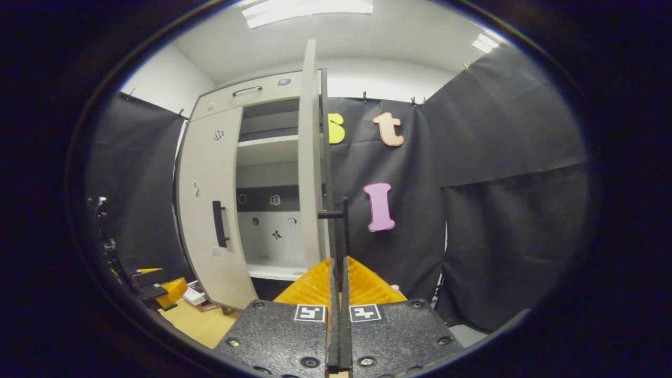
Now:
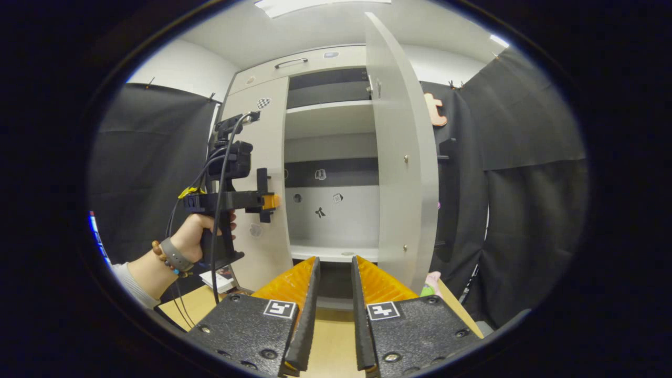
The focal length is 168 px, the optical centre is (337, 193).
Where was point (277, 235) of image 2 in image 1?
[235, 256]
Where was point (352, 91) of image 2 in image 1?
hidden
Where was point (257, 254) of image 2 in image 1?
[220, 274]
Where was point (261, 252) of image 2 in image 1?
[223, 272]
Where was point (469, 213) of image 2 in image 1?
[427, 228]
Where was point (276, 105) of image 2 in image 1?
[229, 138]
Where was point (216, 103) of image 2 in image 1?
[184, 119]
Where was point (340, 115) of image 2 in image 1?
[287, 147]
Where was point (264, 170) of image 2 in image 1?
[219, 202]
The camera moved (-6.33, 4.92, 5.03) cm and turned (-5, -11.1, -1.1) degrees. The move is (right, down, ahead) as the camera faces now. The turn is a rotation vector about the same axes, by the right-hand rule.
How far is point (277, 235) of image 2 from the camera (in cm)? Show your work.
Match in image 1: (235, 256)
Lens distortion: too large to triangulate
Estimated depth ≈ 41.1 cm
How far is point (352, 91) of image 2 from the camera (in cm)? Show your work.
Match in image 1: hidden, so can't triangulate
Estimated depth ≈ 50.8 cm
